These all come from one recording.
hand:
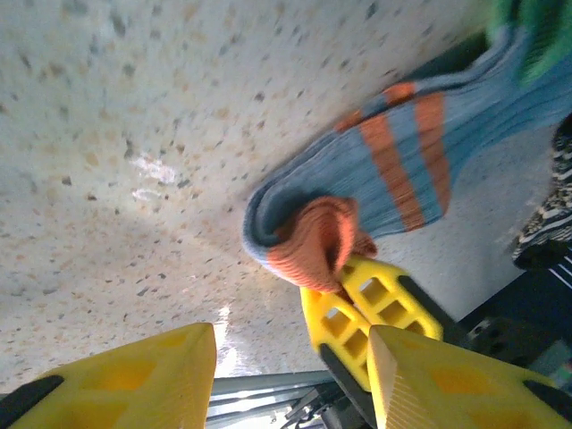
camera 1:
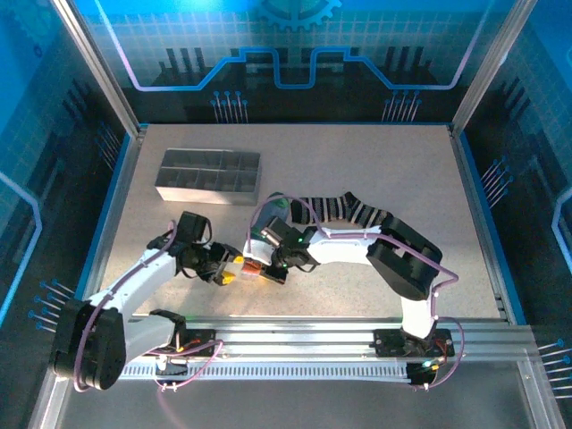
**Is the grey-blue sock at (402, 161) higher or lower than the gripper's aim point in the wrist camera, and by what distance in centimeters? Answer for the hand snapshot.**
2.8 up

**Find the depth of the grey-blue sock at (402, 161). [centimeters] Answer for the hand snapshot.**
14.2

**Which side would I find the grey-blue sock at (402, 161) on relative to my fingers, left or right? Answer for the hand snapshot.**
right

